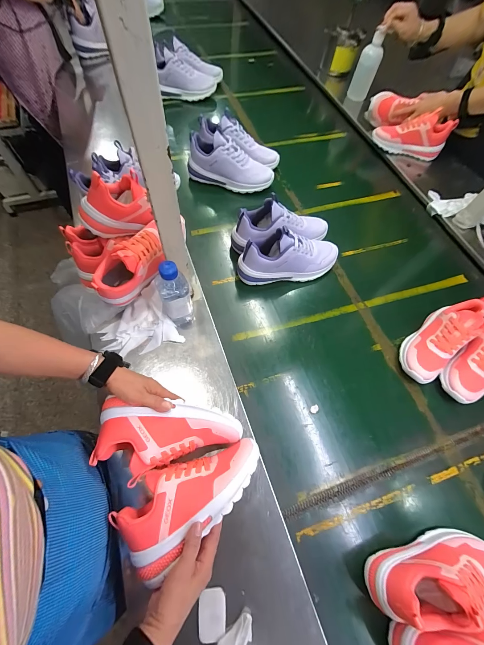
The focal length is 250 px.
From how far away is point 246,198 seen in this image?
33.11 inches

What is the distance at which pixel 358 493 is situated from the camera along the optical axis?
46.6cm

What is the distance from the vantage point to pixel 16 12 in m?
0.794

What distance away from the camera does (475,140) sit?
886 mm

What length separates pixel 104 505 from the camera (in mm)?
376

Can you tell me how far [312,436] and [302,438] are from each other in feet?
0.070

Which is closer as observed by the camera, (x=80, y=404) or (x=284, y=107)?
(x=80, y=404)

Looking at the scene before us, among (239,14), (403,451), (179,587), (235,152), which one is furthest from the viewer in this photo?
(239,14)

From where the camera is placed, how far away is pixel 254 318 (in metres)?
0.625

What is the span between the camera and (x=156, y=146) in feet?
1.021

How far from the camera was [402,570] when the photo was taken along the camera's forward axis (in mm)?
371

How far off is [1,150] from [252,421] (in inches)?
68.79

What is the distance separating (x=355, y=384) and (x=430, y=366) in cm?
15.4

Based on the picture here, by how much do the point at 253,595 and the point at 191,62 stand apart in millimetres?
1509

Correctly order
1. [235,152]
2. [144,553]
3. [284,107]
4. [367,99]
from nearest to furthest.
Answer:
1. [144,553]
2. [235,152]
3. [367,99]
4. [284,107]

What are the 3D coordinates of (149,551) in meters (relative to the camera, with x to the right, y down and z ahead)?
(-0.124, 0.306, 0.312)

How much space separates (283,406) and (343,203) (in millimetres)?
673

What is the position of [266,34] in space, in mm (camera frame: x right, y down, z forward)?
(103, -1260, 1218)

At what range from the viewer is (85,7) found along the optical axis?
0.940 meters

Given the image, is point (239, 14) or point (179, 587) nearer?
point (179, 587)

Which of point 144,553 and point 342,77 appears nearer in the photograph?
point 144,553

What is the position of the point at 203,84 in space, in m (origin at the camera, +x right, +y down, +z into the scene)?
(-0.149, -0.871, 0.998)

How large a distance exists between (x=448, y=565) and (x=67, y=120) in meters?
1.735
